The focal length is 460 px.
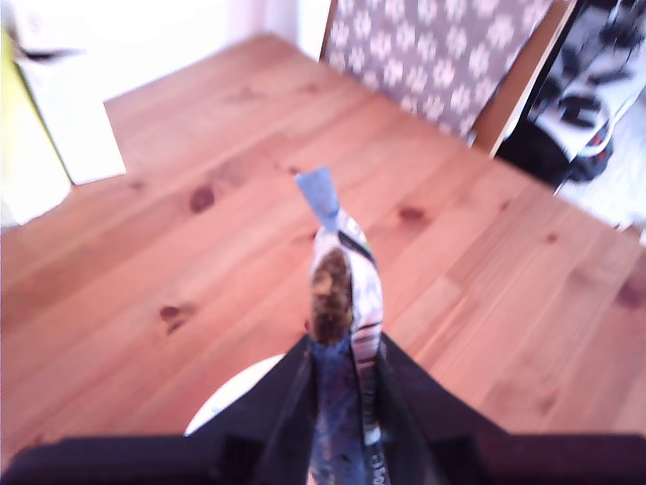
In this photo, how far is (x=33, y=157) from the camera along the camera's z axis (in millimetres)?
436

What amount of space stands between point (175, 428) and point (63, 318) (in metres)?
0.15

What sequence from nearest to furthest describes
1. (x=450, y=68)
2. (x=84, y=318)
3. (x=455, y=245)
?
(x=84, y=318) → (x=455, y=245) → (x=450, y=68)

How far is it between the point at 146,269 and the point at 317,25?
591mm

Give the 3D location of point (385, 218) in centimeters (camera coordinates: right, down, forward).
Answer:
(6.0, -3.2, 50.0)

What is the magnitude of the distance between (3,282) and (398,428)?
448 mm

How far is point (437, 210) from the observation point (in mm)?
514

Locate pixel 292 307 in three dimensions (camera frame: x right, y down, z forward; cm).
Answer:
(-3.5, 5.5, 42.3)

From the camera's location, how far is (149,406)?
1.177ft

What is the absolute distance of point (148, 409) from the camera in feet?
1.17

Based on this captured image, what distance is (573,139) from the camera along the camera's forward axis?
1120 millimetres

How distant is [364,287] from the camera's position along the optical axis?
0.11m

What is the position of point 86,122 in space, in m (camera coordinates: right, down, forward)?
(-0.241, -0.124, 0.454)

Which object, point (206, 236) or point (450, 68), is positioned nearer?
point (206, 236)

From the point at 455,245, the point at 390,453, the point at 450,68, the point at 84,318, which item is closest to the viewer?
the point at 390,453

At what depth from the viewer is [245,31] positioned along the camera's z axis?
709mm

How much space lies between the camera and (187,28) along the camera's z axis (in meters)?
0.62

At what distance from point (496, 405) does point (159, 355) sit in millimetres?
283

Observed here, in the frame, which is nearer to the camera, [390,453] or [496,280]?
[390,453]

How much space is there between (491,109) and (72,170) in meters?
0.51

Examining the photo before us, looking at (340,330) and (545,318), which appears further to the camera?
(545,318)

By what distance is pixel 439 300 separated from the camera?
1.443ft

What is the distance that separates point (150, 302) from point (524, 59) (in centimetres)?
50.2
